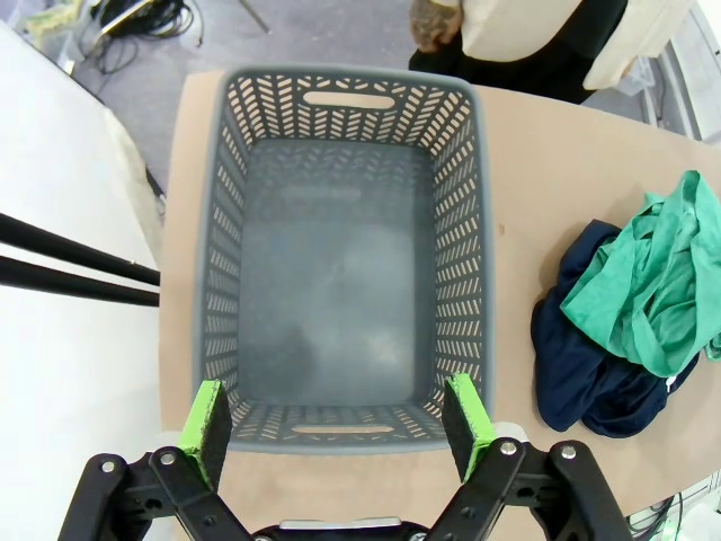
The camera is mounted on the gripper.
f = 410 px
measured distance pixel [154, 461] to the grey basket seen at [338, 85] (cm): 33
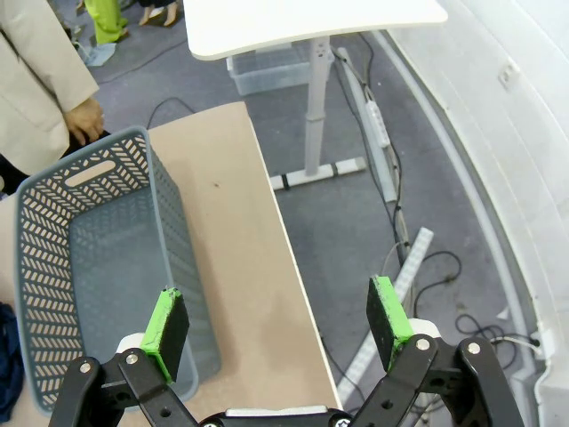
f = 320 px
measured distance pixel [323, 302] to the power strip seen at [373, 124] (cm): 87
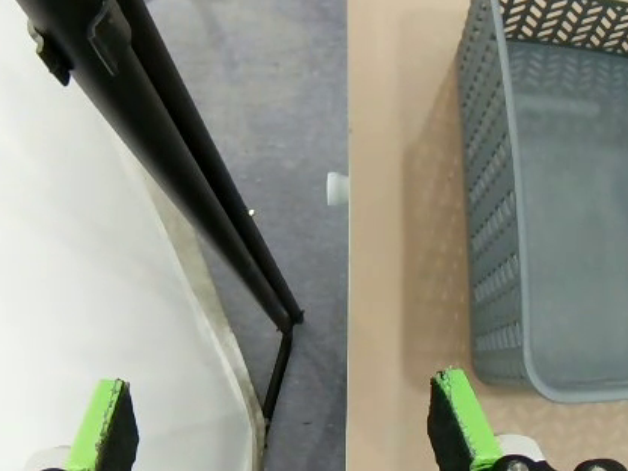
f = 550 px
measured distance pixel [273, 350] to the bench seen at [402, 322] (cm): 96
